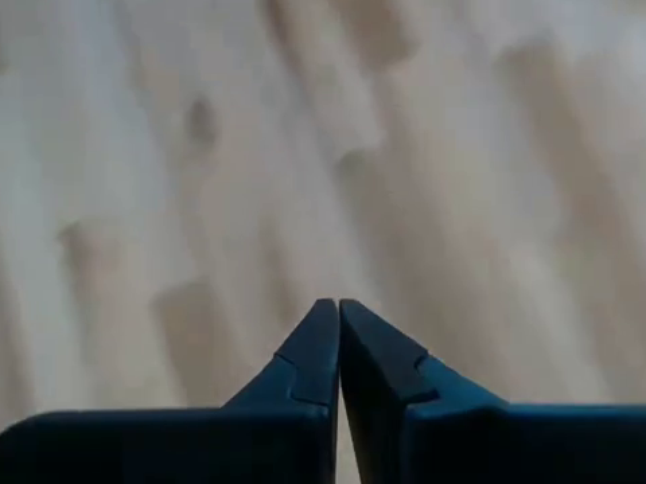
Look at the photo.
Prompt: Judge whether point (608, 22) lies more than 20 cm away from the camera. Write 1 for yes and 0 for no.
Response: 1

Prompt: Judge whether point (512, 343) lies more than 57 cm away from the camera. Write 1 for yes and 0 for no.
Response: 0

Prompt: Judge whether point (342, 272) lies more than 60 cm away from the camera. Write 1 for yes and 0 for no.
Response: 0

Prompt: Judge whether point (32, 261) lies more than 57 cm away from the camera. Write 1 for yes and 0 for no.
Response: 0

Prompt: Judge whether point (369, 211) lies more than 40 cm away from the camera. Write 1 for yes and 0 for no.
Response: 0

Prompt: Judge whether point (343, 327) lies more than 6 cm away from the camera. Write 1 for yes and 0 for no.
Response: 1

